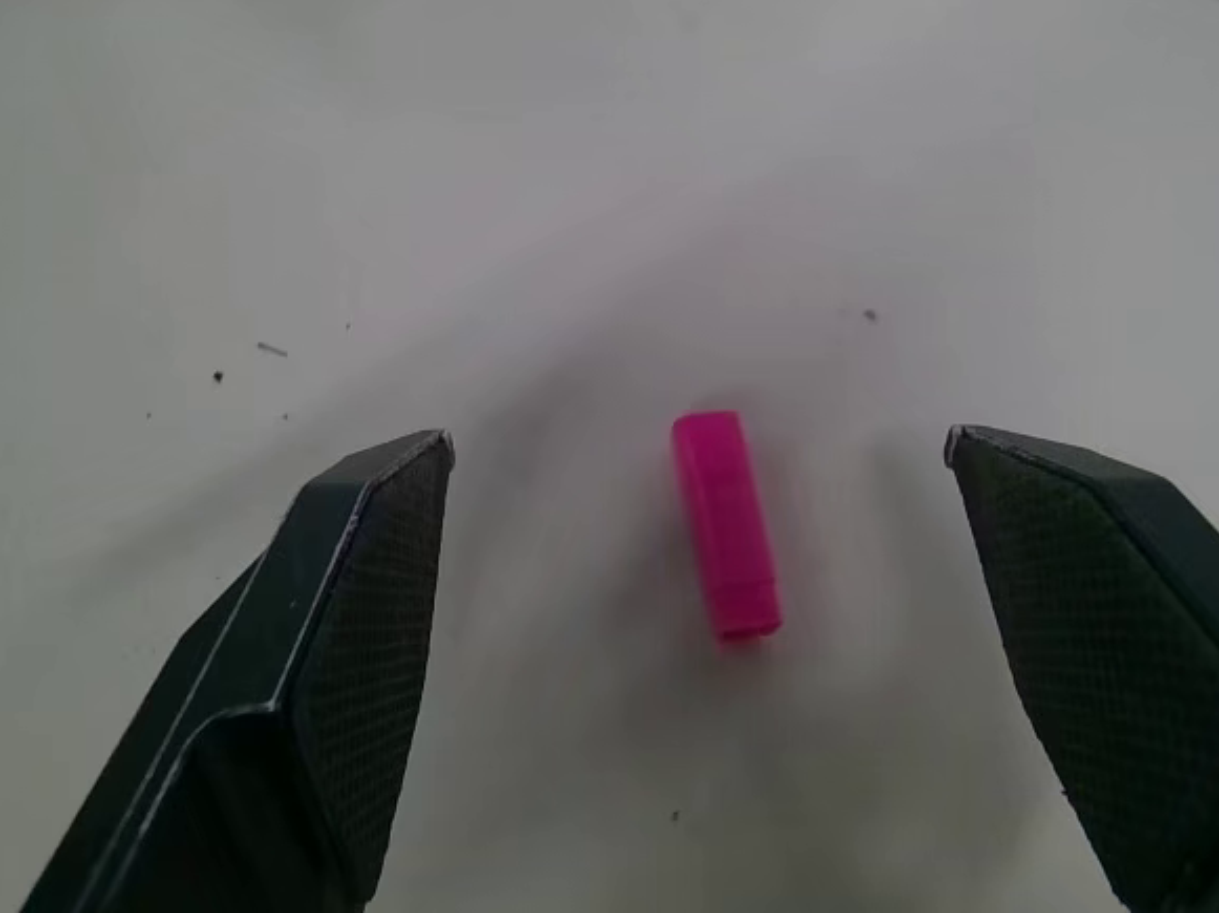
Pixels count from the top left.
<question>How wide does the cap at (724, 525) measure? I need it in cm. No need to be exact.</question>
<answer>1</answer>
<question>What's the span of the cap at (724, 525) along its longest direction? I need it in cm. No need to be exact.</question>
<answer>3</answer>
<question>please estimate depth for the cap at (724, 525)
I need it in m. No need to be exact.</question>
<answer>0.12</answer>
